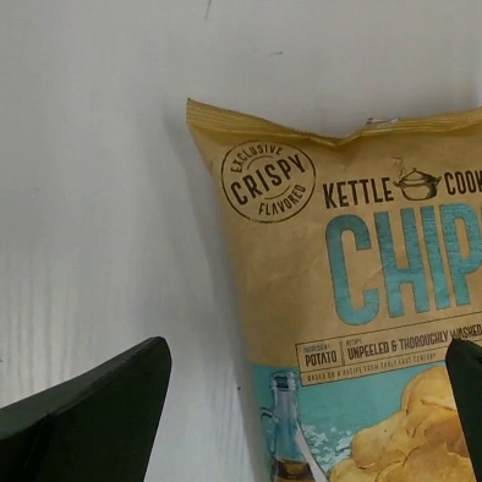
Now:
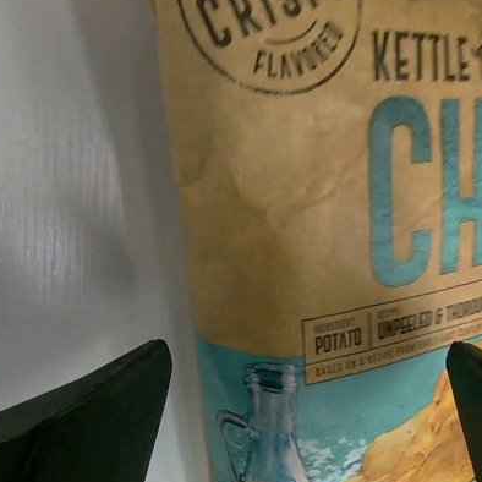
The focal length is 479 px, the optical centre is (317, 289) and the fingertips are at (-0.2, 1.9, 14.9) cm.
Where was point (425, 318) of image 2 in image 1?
[383, 347]
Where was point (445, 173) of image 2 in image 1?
[383, 254]
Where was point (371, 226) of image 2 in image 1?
[334, 288]
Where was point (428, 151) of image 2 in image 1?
[368, 242]
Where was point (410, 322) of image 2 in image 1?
[371, 349]
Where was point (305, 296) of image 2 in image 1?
[296, 329]
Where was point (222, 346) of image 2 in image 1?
[257, 365]
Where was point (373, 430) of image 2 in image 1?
[356, 424]
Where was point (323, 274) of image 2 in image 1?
[306, 316]
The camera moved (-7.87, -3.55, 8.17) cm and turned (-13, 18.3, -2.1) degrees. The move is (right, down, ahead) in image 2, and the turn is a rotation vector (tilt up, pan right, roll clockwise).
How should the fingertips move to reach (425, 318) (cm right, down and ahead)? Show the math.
Match in image 1: (383, 347)
Lens distortion: small
Without the rotation = (383, 347) rotated by (13, -18.3, 2.1) degrees = (228, 236)
Disparity in x = 228 − 425 = -197 px
Pixels from centre = 228 − 317 = -89 px
Depth = (focal length × move right − pixels from centre × move ahead) ÷ disparity = (479 × (-7.87) − (-89) × 8.17) ÷ (-197) = (-3769.73 − (-727.13)) ÷ (-197) = -3042.6 ÷ (-197) = 15.4 cm
Right of the camera = (x − centre x) × depth ÷ focal length = (425 − 317) × 15.4 ÷ 479 = 3.5 cm
Down from the camera = (y − centre y) × depth ÷ focal length = (318 − 289) × 15.4 ÷ 479 = 0.9 cm
Offset = (right, down, depth) − fingertips = (3.5, 0.9, 15.4) − (-0.2, 1.9, 14.9) = (3.7, -1.0, 0.5) cm
Would closing now pinch that exact spot? maybe
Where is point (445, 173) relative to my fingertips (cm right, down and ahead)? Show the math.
Match in image 1: (383, 254)
Lens distortion: small
Without the rotation = (383, 254) rotated by (13, -18.3, 2.1) degrees = (231, 139)
Disparity in x = 231 − 445 = -214 px
Pixels from centre = 231 − 317 = -86 px
Depth = (focal length × move right − pixels from centre × move ahead) ÷ disparity = (479 × (-7.87) − (-86) × 8.17) ÷ (-214) = (-3769.73 − (-702.62)) ÷ (-214) = -3067.11 ÷ (-214) = 14.3 cm
Right of the camera = (x − centre x) × depth ÷ focal length = (445 − 317) × 14.3 ÷ 479 = 3.8 cm
Down from the camera = (y − centre y) × depth ÷ focal length = (173 − 289) × 14.3 ÷ 479 = -3.5 cm
Offset = (right, down, depth) − fingertips = (3.8, -3.5, 14.3) − (-0.2, 1.9, 14.9) = (4.0, -5.4, -0.6) cm
Would closing now pinch that exact spot? no
